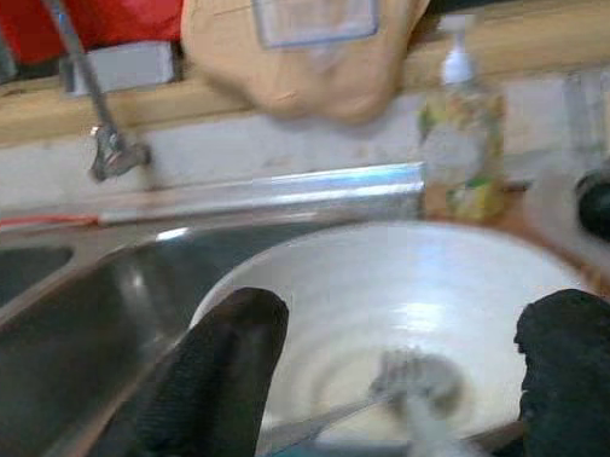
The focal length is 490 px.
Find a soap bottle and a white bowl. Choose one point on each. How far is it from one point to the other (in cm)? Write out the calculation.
Soap bottle: pixel (460, 117), depth: about 43.5 cm
White bowl: pixel (370, 289), depth: about 27.0 cm
Gap across the image: about 16.6 cm
Depth gap = 43.5 - 27.0 = 16.5 cm
Distance = sqrt(gap across the image^2 + depth gap^2) = sqrt(16.6^2 + 16.5^2) = 23.4 cm
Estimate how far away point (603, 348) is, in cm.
7.5
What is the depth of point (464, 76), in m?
0.438
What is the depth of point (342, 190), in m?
0.583
